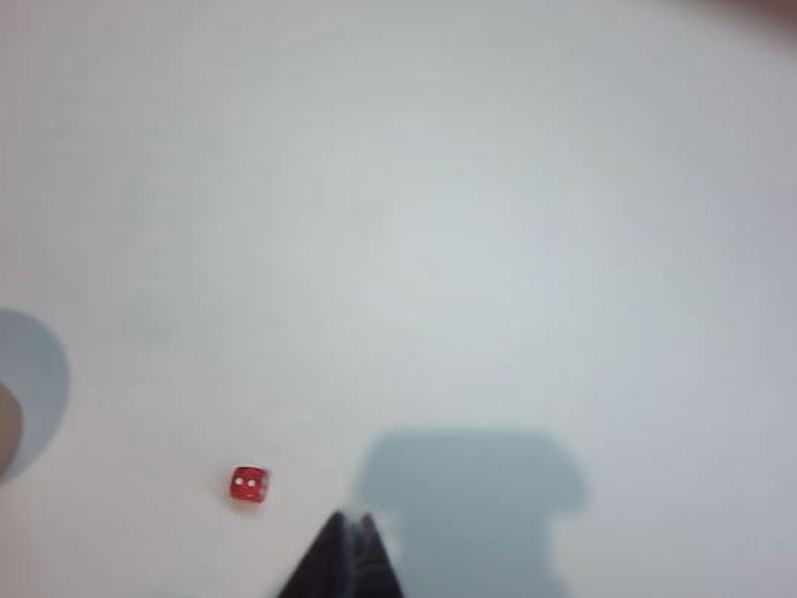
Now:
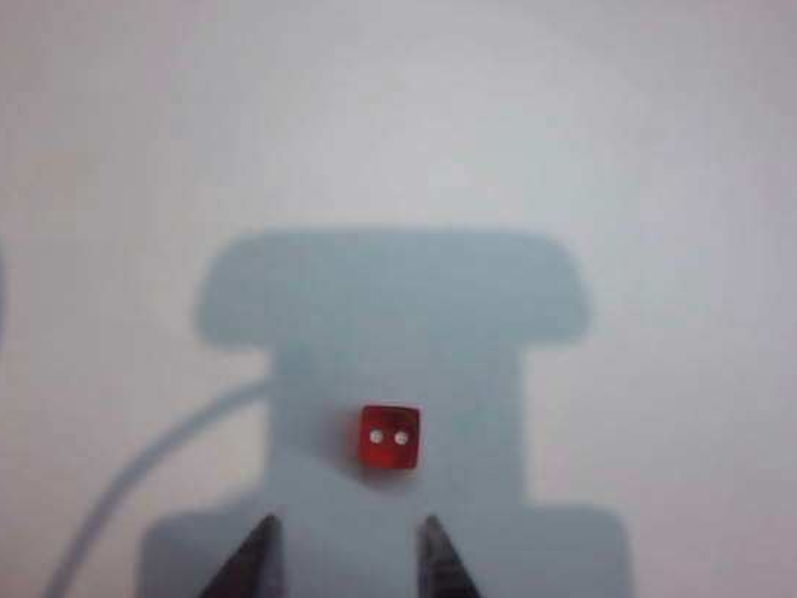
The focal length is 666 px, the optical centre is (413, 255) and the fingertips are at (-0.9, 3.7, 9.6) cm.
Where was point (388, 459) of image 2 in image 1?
[245, 495]
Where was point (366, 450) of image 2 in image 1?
[232, 489]
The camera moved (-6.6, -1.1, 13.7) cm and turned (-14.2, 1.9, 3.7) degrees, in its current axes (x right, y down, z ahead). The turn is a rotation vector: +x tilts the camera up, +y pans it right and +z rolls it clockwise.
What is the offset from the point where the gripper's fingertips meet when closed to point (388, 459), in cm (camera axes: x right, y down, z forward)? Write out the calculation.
Match in image 1: (245, 495)
Lens distortion: small
With the camera's turn undone = (245, 495) rotated by (14.2, -1.9, -3.7) degrees = (241, 332)
Disparity in x = 241 - 388 = -147 px
Pixels from centre = 241 - 413 = -172 px
Depth = (focal length · move right - pixels from centre · move ahead) / disparity = (666 · (-6.6) - (-172) · 13.7) / (-147) = (-4395.6 - (-2356.4)) / (-147) = -2039.2 / (-147) = 13.9 cm
Right of the camera = (x - centre x) · depth / focal length = (388 - 413) · 13.9 / 666 = -0.5 cm
Down from the camera = (y - centre y) · depth / focal length = (459 - 255) · 13.9 / 666 = 4.3 cm
Offset = (right, down, depth) - fingertips = (-0.5, 4.3, 13.9) - (-0.9, 3.7, 9.6) = (0.4, 0.6, 4.3) cm
Between the fingers? no
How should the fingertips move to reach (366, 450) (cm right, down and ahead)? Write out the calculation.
Match in image 1: (232, 489)
Lens distortion: small
With the camera's turn undone = (232, 489) rotated by (14.2, -1.9, -3.7) degrees = (228, 328)
Disparity in x = 228 - 366 = -138 px
Pixels from centre = 228 - 413 = -185 px
Depth = (focal length · move right - pixels from centre · move ahead) / disparity = (666 · (-6.6) - (-185) · 13.7) / (-138) = (-4395.6 - (-2534.5)) / (-138) = -1861.1 / (-138) = 13.5 cm
Right of the camera = (x - centre x) · depth / focal length = (366 - 413) · 13.5 / 666 = -1.0 cm
Down from the camera = (y - centre y) · depth / focal length = (450 - 255) · 13.5 / 666 = 4.0 cm
Offset = (right, down, depth) - fingertips = (-1.0, 4.0, 13.5) - (-0.9, 3.7, 9.6) = (-0.1, 0.3, 3.9) cm
Between the fingers? no
